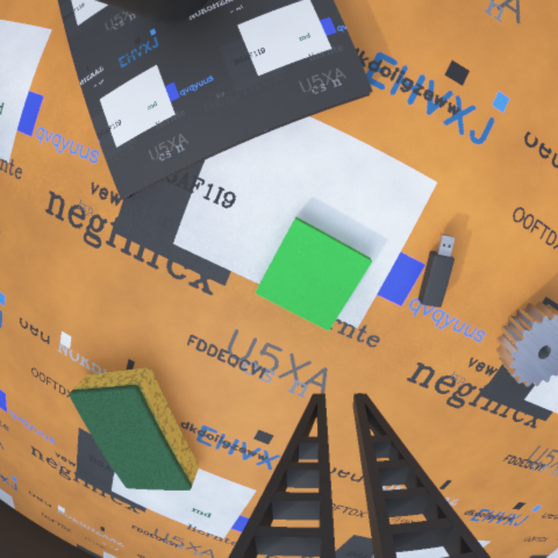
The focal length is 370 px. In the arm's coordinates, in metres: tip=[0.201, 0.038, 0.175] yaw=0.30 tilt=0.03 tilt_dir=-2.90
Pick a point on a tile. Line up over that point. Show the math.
Tile: at (313, 274)
Going straight down, the gripper lands at: (331, 285)
Error right in the picture ≈ -0.011 m
Error up in the picture ≈ 0.005 m
Picture right, in the arm's axes = (cos(yaw), sin(yaw)) = (cos(0.30), sin(0.30)) = (0.955, 0.296)
Picture up, in the arm's axes = (-sin(yaw), cos(yaw)) = (-0.296, 0.955)
Move = error right × picture right + error up × picture up = -0.011 × (0.955, 0.296) + 0.005 × (-0.296, 0.955) = (-0.012, 0.002) m
Target = tip + move = (0.201, 0.038) + (-0.012, 0.002) = (0.189, 0.040) m
Length of the move = √((-0.012)² + 0.002²) = 0.012 m
Lined up before moving (within 0.02 m)? 0.012 < 0.02, so yes
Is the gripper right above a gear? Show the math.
Gear: at (530, 338)
Going straight down, the gripper lands at: (331, 285)
Error right in the picture ≈ 0.132 m
Error up in the picture ≈ -0.029 m
Picture right, in the arm's axes = (cos(yaw), sin(yaw)) = (cos(0.30), sin(0.30)) = (0.955, 0.296)
Picture up, in the arm's axes = (-sin(yaw), cos(yaw)) = (-0.296, 0.955)
Move = error right × picture right + error up × picture up = 0.132 × (0.955, 0.296) + (-0.029) × (-0.296, 0.955) = (0.135, 0.011) m
Target = tip + move = (0.201, 0.038) + (0.135, 0.011) = (0.336, 0.049) m
Length of the move = √(0.135² + 0.011²) = 0.135 m
Lined up (within 0.02 m)? 0.135 ≥ 0.02, so no
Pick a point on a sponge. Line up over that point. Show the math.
Sponge: at (135, 429)
Going straight down, the gripper lands at: (331, 285)
Error right in the picture ≈ -0.139 m
Error up in the picture ≈ -0.110 m
Picture right, in the arm's axes = (cos(yaw), sin(yaw)) = (cos(0.30), sin(0.30)) = (0.955, 0.296)
Picture up, in the arm's axes = (-sin(yaw), cos(yaw)) = (-0.296, 0.955)
Move = error right × picture right + error up × picture up = -0.139 × (0.955, 0.296) + (-0.110) × (-0.296, 0.955) = (-0.100, -0.146) m
Target = tip + move = (0.201, 0.038) + (-0.100, -0.146) = (0.101, -0.108) m
Length of the move = √((-0.100)² + (-0.146)²) = 0.177 m
Lined up before moving (within 0.02 m)? 0.177 ≥ 0.02, so no
